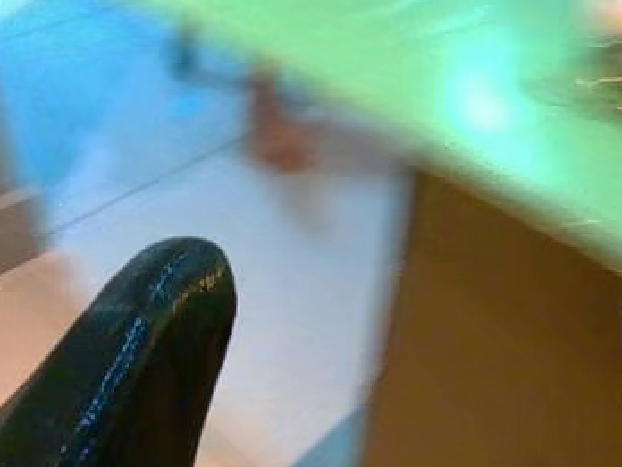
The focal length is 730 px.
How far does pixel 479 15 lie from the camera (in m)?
0.26

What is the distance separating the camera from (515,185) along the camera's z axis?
0.18 metres

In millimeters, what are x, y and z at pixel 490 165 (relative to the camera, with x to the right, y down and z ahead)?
(46, -17, 181)

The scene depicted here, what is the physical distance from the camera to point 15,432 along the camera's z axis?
0.06m

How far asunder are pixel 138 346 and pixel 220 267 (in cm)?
2.7

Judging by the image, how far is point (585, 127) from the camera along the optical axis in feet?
0.64

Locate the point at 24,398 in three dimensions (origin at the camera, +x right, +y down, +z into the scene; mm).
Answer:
(-25, 15, 67)

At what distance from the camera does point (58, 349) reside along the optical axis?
7.2 centimetres

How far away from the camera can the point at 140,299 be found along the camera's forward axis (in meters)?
0.08

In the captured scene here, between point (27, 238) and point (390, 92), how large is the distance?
0.83 meters

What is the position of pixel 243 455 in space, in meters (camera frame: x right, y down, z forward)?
(-0.069, 0.233, 0.763)

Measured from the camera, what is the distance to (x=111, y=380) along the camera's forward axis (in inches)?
2.64

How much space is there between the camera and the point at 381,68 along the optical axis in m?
0.22

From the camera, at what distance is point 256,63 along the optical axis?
224mm
